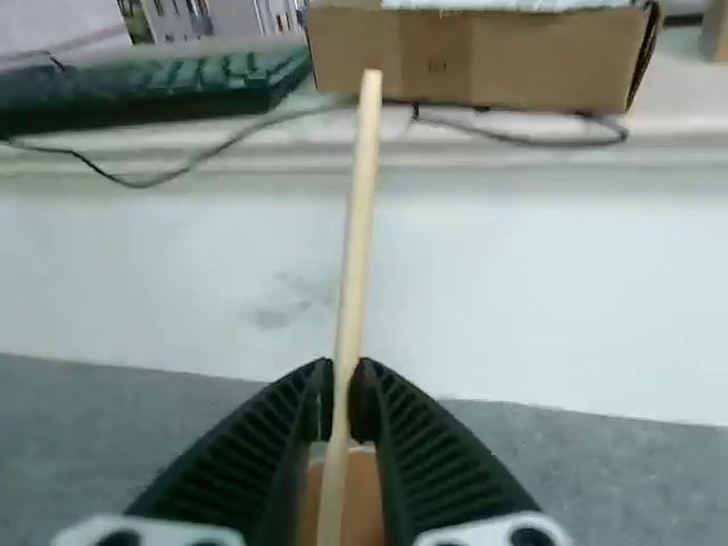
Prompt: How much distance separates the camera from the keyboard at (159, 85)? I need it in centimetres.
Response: 37.2 centimetres

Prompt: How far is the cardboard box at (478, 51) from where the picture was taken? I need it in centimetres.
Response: 25.6 centimetres

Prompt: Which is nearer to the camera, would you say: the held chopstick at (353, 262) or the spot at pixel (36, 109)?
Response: the held chopstick at (353, 262)

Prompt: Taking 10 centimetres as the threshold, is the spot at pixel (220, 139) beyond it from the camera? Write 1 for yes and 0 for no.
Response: 1

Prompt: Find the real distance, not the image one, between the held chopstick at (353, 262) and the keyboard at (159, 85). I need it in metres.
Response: 0.311 metres

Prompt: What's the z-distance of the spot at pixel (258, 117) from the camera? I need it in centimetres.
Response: 35.0 centimetres

